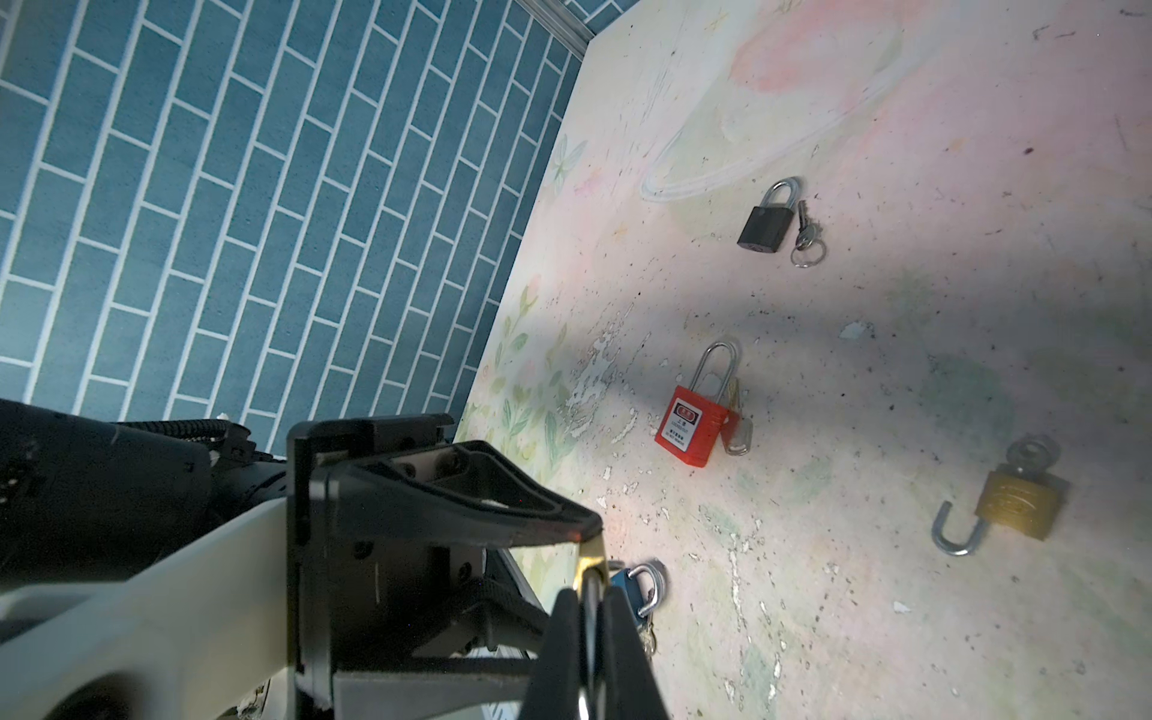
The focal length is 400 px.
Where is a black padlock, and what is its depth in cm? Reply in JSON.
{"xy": [770, 221], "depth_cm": 29.5}
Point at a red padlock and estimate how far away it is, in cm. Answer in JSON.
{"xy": [693, 418], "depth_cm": 29.2}
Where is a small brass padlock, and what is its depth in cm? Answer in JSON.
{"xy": [1017, 503], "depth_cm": 16.5}
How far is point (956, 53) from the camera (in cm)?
23.6
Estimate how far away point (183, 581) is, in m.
0.099
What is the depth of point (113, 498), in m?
0.141
